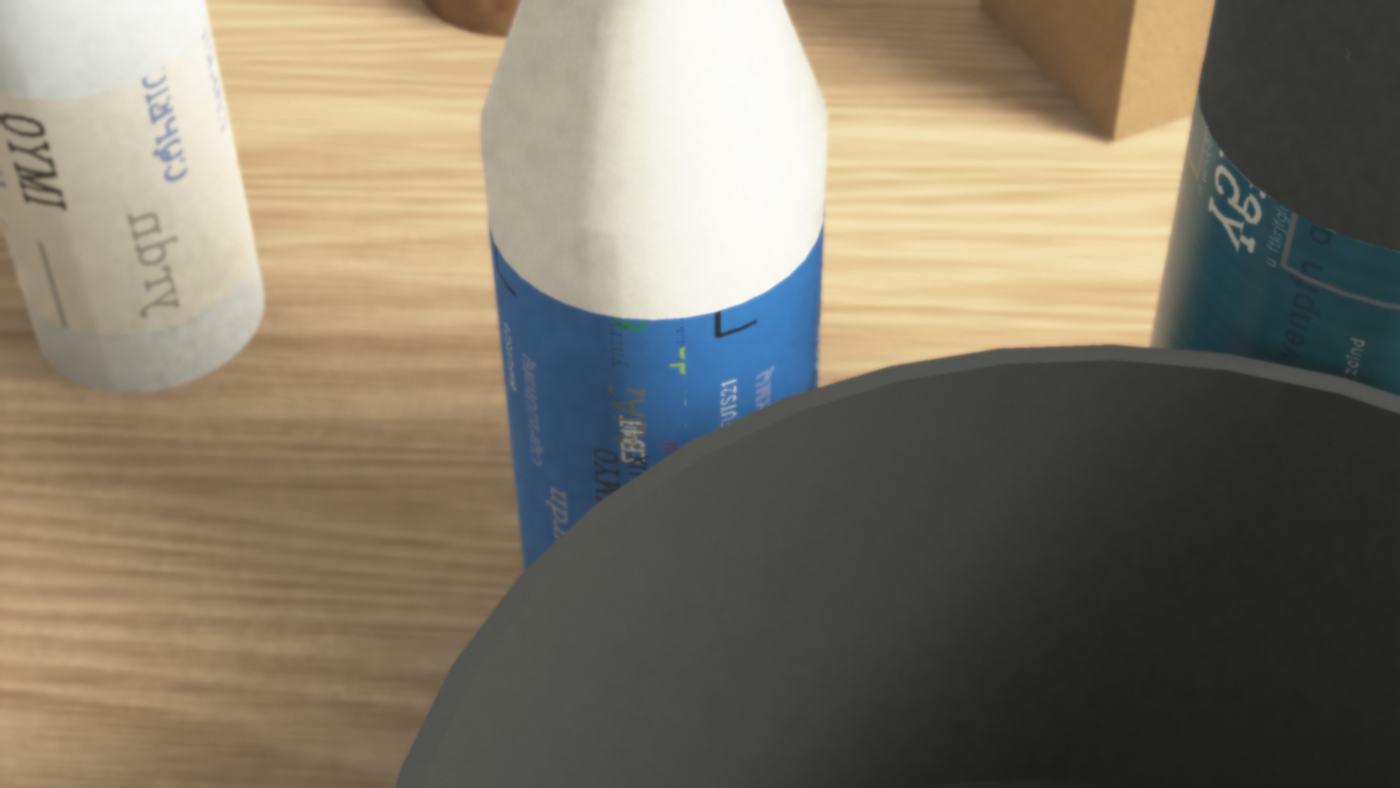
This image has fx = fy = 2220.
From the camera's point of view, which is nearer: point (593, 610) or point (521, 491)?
Point (593, 610).
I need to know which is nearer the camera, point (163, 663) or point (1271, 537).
Point (1271, 537).
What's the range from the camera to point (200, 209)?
39.9 centimeters.
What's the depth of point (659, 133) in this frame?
28.3 centimeters.
